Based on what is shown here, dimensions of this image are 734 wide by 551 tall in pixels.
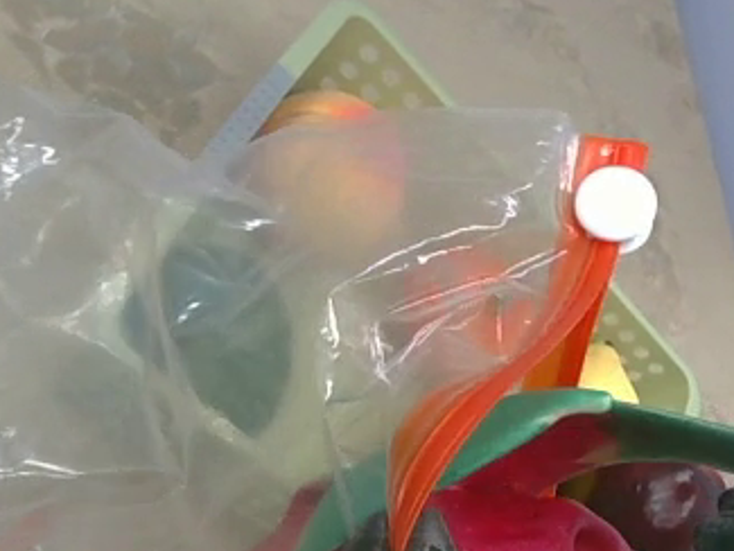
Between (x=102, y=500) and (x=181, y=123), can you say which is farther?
(x=181, y=123)

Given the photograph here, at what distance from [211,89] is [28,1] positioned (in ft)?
0.285

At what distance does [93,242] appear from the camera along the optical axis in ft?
1.236

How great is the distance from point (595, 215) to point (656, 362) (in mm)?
351

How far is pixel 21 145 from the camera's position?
380mm

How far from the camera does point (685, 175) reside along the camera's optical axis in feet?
2.363

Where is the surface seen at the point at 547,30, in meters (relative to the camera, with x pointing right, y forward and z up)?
(0.133, 0.655, 0.178)

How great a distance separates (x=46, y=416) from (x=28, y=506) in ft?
0.113

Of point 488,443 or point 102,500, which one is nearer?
point 488,443

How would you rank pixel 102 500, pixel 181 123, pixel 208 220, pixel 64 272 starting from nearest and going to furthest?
pixel 102 500 → pixel 64 272 → pixel 208 220 → pixel 181 123

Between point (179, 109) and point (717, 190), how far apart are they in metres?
0.498

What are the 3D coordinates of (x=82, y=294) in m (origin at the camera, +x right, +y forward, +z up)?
(-0.114, 0.366, -0.009)

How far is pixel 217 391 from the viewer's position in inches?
14.40

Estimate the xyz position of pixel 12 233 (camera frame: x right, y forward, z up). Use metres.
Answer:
(-0.138, 0.362, 0.015)

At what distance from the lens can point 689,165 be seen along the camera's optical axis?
0.728m

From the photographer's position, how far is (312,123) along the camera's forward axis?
402mm

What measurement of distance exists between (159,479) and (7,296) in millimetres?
91

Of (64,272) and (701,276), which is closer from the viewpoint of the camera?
(64,272)

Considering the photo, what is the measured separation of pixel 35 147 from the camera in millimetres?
383

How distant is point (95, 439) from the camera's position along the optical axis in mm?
348

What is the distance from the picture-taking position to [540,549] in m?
0.158

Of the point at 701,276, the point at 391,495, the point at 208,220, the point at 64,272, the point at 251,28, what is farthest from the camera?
the point at 701,276

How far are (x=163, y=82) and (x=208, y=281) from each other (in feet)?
0.368
